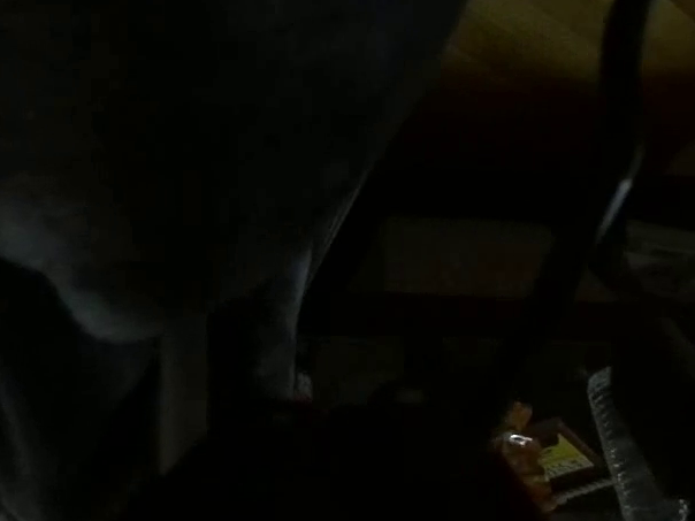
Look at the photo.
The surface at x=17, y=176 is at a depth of 0.093 m.
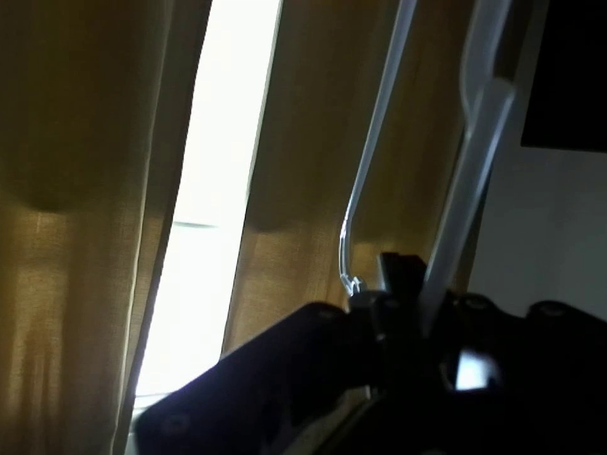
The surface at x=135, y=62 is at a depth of 0.950 m.
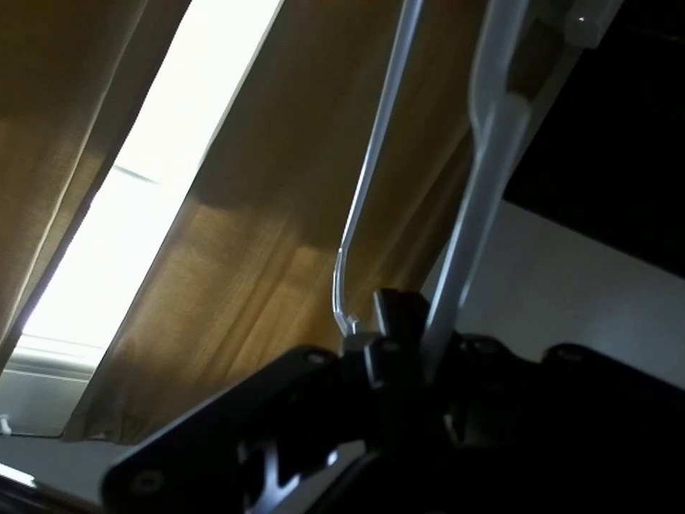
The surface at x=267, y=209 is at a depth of 1.298 m.
